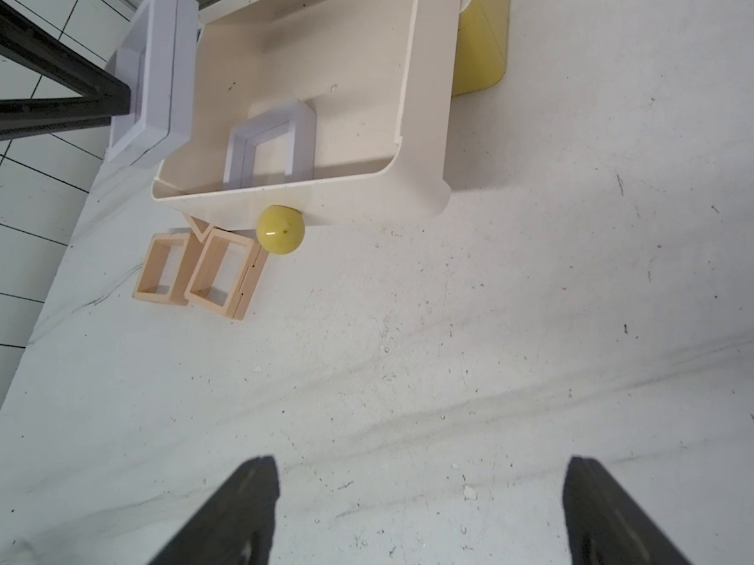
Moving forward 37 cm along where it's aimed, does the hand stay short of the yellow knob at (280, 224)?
No
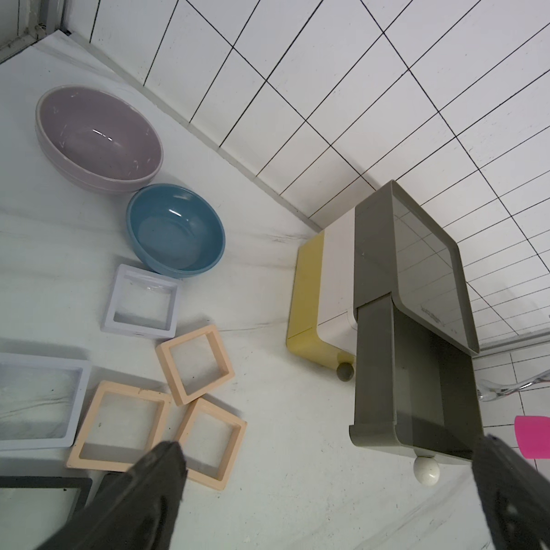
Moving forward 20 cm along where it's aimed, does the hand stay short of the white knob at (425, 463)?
No
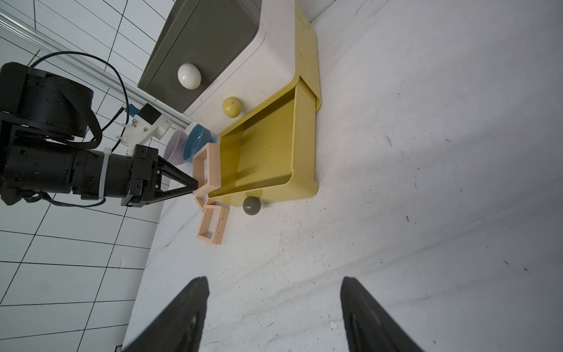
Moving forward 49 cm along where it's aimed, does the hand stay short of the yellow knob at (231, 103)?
No
